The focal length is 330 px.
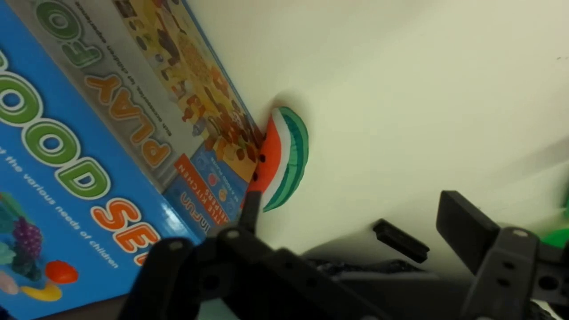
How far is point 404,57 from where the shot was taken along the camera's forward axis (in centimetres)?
28.2

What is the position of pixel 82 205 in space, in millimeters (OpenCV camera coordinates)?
(-125, 28, 201)

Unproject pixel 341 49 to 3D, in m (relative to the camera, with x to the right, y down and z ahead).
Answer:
(0.049, -0.098, 0.287)

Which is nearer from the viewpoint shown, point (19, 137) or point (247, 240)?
point (247, 240)

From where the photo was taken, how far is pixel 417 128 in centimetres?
31.7

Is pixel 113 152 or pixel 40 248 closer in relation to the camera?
pixel 113 152

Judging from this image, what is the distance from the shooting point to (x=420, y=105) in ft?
0.994

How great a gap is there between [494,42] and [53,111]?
0.313 metres

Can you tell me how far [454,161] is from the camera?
1.084ft

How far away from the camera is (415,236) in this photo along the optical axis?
1.303 feet

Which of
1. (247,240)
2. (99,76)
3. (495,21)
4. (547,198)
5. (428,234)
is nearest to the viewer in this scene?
(247,240)

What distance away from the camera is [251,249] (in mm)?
107

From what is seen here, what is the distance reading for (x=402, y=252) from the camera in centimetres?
39.5

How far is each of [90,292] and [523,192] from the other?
407mm

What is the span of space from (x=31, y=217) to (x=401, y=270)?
1.291ft

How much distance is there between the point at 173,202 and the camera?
0.670 ft

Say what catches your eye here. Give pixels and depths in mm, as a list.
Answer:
- watermelon (289, 155): 311 mm

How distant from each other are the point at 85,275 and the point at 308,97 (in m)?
0.234
